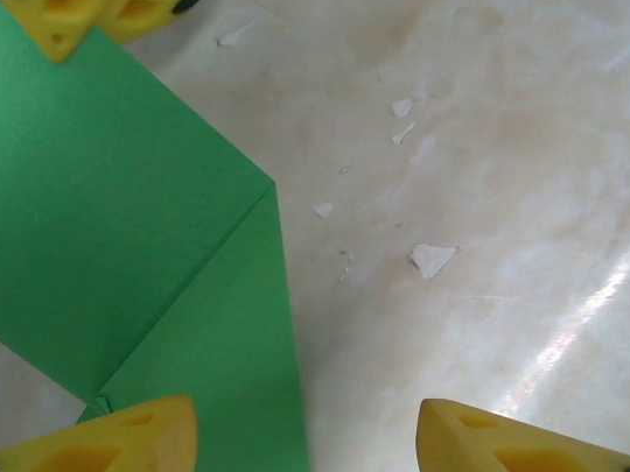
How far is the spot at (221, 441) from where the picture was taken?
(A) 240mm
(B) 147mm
B
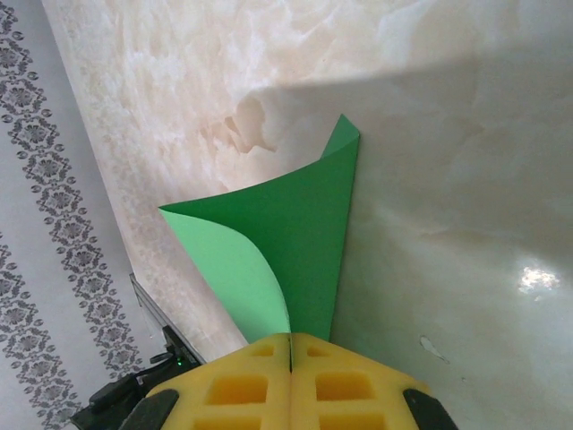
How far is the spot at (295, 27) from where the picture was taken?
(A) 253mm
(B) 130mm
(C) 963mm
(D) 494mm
B
